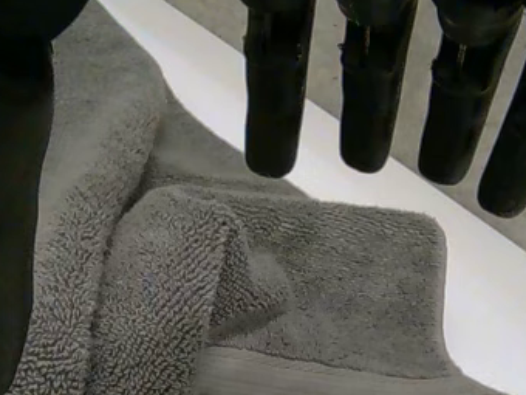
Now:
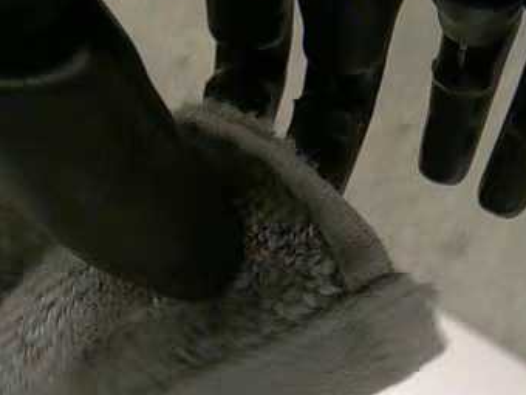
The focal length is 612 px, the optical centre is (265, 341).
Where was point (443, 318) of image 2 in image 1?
[512, 246]
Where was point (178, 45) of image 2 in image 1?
out of view
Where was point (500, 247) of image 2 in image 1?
out of view
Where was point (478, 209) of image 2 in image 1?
out of view
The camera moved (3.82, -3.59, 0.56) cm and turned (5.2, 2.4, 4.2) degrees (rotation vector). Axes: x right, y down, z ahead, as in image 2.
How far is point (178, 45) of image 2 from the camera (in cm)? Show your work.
Match in image 1: out of view, so can't triangulate
Estimated depth ≈ 77.4 cm
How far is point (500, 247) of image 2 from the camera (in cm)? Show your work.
Match in image 1: out of view, so can't triangulate
Estimated depth ≈ 63.5 cm
